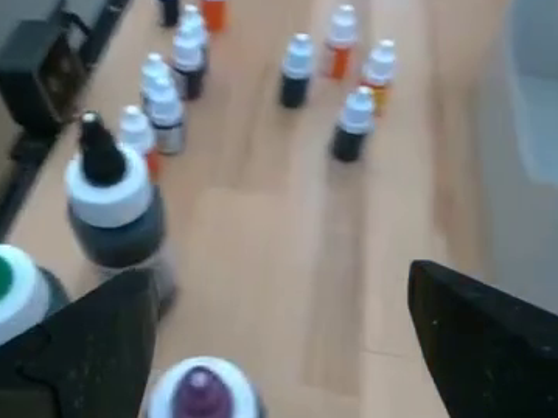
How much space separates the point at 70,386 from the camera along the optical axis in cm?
6.2

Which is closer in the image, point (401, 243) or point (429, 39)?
point (401, 243)

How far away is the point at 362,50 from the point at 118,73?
17.2 cm

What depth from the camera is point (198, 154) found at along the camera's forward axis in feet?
0.973

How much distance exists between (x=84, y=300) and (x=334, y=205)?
0.212 m

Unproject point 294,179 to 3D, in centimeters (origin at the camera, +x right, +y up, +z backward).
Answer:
(0.8, 1.7, -29.3)

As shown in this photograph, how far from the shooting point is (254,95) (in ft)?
1.081

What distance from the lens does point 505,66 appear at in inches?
10.94

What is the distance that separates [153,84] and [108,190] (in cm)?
12.7

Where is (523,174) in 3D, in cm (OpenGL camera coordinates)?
(10.8, 1.5, -23.3)

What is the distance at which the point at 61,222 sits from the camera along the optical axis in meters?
0.261

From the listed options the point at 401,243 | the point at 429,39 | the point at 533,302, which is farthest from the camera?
the point at 429,39

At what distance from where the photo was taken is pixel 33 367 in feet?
0.202

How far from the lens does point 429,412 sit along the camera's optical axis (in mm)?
228

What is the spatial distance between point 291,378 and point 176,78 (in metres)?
0.203

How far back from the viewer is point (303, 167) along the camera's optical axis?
0.299m

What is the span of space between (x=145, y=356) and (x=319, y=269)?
0.175m

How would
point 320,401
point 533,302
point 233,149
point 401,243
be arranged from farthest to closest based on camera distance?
point 233,149 → point 401,243 → point 533,302 → point 320,401

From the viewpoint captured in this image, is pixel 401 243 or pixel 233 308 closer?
pixel 233 308

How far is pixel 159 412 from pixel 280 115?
0.228 metres

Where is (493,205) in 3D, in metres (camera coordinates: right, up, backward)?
(0.111, 0.002, -0.274)

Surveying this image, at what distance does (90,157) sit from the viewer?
0.153 meters

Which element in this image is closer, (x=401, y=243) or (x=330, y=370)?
(x=330, y=370)
